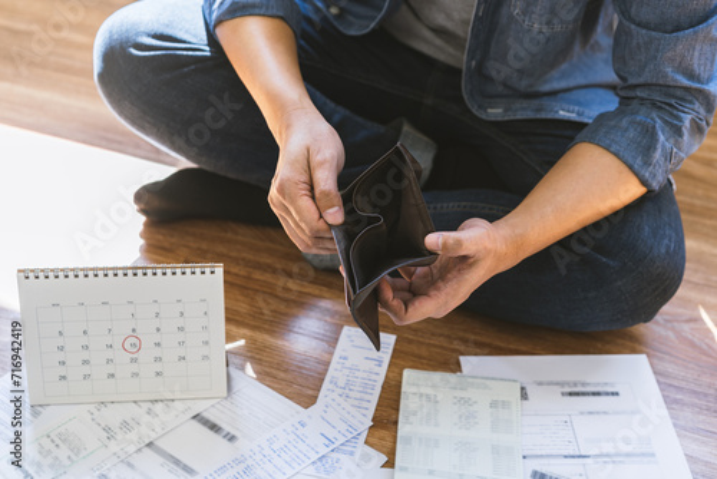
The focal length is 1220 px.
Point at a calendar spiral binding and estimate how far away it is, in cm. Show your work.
Location: (121, 271)
Edges: (19, 274), (222, 266)
Size in pixels = √((222 − 19)² + (274 − 266)²) = 203 px
Actual size ≈ 20.7 cm
Depth = focal length × actual size ÷ size in pixels = 1220 × 20.7 ÷ 203 = 124.4 cm
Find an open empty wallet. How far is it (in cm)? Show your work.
Location: (382, 233)
Edges: (360, 327), (400, 144)
Size in pixels = √((400 − 360)² + (327 − 144)²) = 187 px
Actual size ≈ 19.1 cm
Depth = focal length × actual size ÷ size in pixels = 1220 × 19.1 ÷ 187 = 124.6 cm
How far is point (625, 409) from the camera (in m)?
1.344
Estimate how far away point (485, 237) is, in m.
1.239
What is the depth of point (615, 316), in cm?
139.8
